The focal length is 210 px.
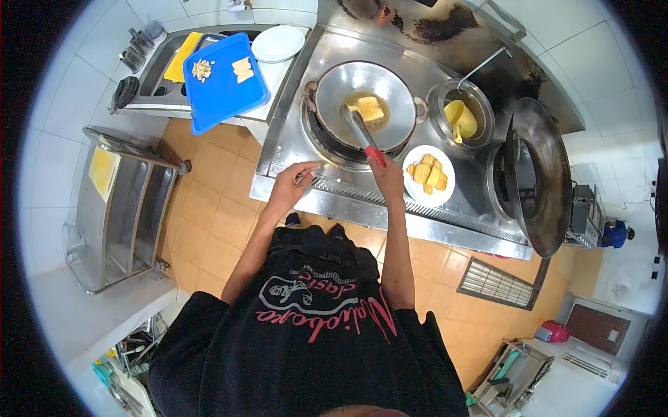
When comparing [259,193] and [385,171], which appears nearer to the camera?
[385,171]

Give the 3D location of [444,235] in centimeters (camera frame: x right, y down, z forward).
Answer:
(35.9, 10.1, 72.5)

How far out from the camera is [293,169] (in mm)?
442

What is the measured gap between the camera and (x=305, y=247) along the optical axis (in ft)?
1.550

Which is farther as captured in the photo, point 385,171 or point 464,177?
point 464,177

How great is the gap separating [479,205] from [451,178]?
0.217 meters

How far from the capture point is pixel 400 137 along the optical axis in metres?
0.644

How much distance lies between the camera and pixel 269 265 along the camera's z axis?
38.0 cm

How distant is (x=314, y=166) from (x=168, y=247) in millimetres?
1542

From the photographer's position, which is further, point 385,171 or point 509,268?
point 509,268

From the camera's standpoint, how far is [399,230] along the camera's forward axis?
44.4 centimetres

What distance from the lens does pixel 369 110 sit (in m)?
0.673

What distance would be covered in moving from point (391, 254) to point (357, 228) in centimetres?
96.0

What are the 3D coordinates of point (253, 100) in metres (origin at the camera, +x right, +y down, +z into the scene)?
(-0.343, -0.398, 0.665)

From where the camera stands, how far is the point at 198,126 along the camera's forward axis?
2.020 ft

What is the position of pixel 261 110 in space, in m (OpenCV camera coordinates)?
(-0.310, -0.353, 0.675)

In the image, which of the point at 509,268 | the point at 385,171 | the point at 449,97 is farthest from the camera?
the point at 509,268

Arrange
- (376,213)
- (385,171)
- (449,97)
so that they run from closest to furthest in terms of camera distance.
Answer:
(385,171), (376,213), (449,97)

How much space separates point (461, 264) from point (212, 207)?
6.571ft

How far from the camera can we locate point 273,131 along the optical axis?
2.057 ft

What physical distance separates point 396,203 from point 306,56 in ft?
2.068

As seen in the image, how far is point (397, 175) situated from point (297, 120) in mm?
405

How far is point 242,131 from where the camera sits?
1.323m
